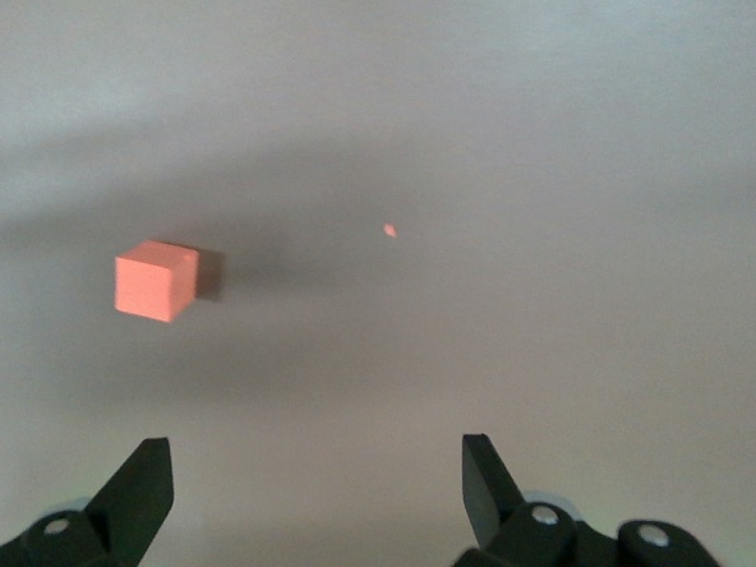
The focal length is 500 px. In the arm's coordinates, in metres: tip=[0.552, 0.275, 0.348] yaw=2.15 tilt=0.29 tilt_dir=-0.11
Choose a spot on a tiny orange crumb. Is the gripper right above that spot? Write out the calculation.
Tiny orange crumb: pixel (390, 230)
Where the gripper would land: (402, 204)
Gap right in the picture ≈ -0.013 m
Gap up in the picture ≈ -0.026 m
Picture right, in the arm's axes = (cos(yaw), sin(yaw)) = (cos(2.15), sin(2.15)) = (-0.547, 0.837)
Picture up, in the arm's axes = (-sin(yaw), cos(yaw)) = (-0.837, -0.547)
Move = gap right · picture right + gap up · picture up = -0.013 · (-0.547, 0.837) + (-0.026) · (-0.837, -0.547) = (0.029, 0.003) m
Target = tip + move = (0.552, 0.275) + (0.029, 0.003) = (0.581, 0.278) m
Distance to move = √(0.029² + 0.003²) = 0.029 m
Lined up (within 0.02 m)? 0.029 ≥ 0.02, so no
